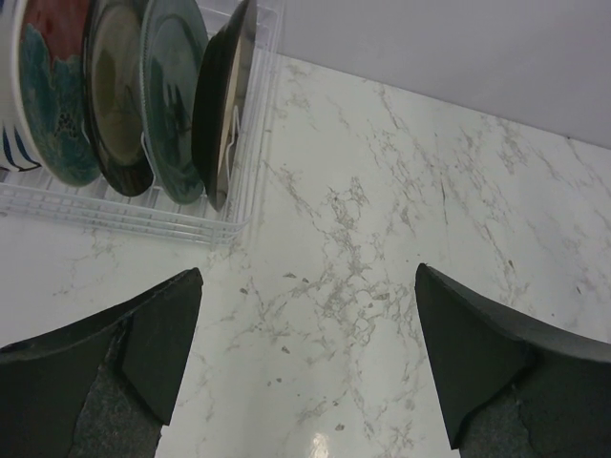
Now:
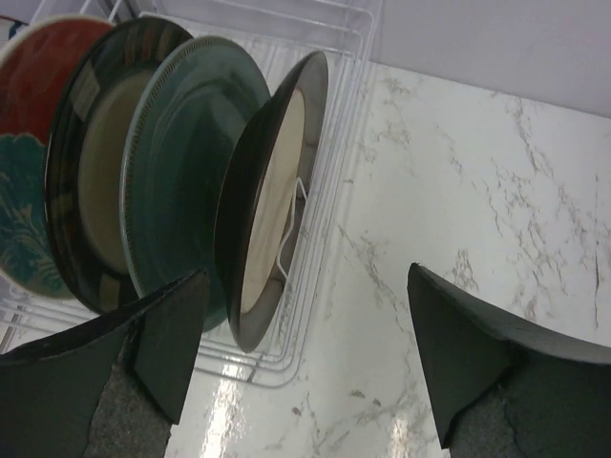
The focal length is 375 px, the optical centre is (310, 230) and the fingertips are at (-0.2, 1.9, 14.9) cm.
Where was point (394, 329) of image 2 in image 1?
[312, 229]
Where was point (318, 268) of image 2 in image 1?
[251, 190]
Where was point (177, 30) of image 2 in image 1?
out of view
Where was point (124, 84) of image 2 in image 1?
[118, 7]
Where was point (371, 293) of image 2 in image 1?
[293, 206]
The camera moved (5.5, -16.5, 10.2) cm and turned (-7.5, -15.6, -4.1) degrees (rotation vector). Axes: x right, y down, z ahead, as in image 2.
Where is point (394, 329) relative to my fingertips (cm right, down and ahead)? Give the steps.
Match in image 1: (312, 229)
Lens distortion: small
Without the rotation = (312, 229) rotated by (7.5, 15.6, 4.1) degrees = (419, 182)
Shift in y = 182 − 329 = -147 px
Pixels from centre = 182 − 230 = -48 px
Depth = (focal length × move down − pixels from centre × move ahead) / shift = (375 × (-16.5) − (-48) × 10.2) / (-147) = (-6187.5 − (-489.6)) / (-147) = -5697.9 / (-147) = 38.8 cm
Right of the camera = (x − centre x) × depth / focal length = (394 − 310) × 38.8 / 375 = 8.7 cm
Down from the camera = (y − centre y) × depth / focal length = (329 − 230) × 38.8 / 375 = 10.2 cm
From the fingertips = (right, down, depth) − fingertips = (8.7, 10.2, 38.8) − (-0.2, 1.9, 14.9) = (8.9, 8.3, 23.9) cm
Between the fingers? no
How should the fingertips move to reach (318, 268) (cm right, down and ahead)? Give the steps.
Match in image 1: (251, 190)
Lens distortion: small
Without the rotation = (251, 190) rotated by (7.5, 15.6, 4.1) degrees = (359, 139)
Shift in y = 139 − 268 = -129 px
Pixels from centre = 139 − 230 = -91 px
Depth = (focal length × move down − pixels from centre × move ahead) / shift = (375 × (-16.5) − (-91) × 10.2) / (-129) = (-6187.5 − (-928.2)) / (-129) = -5259.3 / (-129) = 40.8 cm
Right of the camera = (x − centre x) × depth / focal length = (318 − 310) × 40.8 / 375 = 0.9 cm
Down from the camera = (y − centre y) × depth / focal length = (268 − 230) × 40.8 / 375 = 4.1 cm
From the fingertips = (right, down, depth) − fingertips = (0.9, 4.1, 40.8) − (-0.2, 1.9, 14.9) = (1.1, 2.2, 25.9) cm
Between the fingers? no
